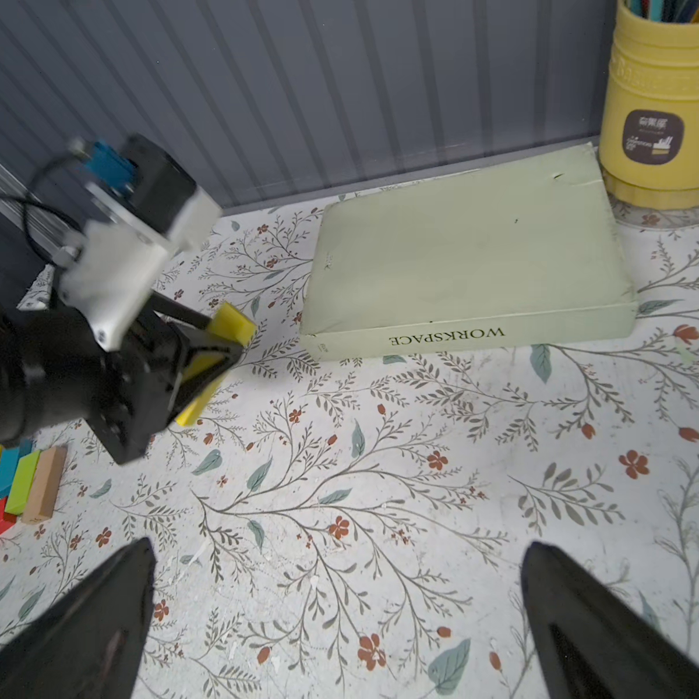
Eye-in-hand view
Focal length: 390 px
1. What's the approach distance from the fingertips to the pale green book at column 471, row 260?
For the fingertips to be even with the pale green book at column 471, row 260, the arm must advance 27.9 centimetres.
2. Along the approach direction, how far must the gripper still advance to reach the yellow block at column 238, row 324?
The along-axis distance from the fingertips to the yellow block at column 238, row 324 works out to 21.0 centimetres.
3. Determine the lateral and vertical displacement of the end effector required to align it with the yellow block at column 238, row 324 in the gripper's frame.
Aligning the claw with the yellow block at column 238, row 324 in the gripper's frame takes 8.2 centimetres to the left and 3.3 centimetres down.
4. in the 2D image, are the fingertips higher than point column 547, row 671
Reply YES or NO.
YES.
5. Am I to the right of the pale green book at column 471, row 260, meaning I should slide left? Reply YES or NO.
NO
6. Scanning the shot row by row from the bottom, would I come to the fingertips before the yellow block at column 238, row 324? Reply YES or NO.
YES.
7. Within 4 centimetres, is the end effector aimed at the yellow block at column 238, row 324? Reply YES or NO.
NO
